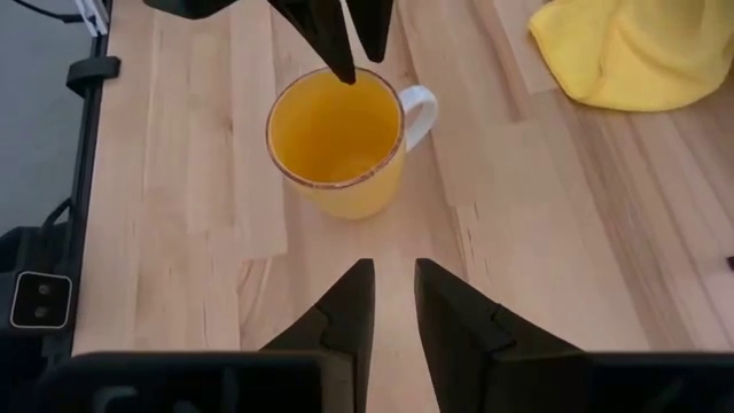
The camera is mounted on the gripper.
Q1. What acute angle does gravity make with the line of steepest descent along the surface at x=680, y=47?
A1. 62°

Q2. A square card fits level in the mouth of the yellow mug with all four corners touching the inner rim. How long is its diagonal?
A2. 7.7 cm

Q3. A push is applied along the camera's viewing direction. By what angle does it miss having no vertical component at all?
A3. 69°

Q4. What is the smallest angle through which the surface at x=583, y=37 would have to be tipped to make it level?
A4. 3°

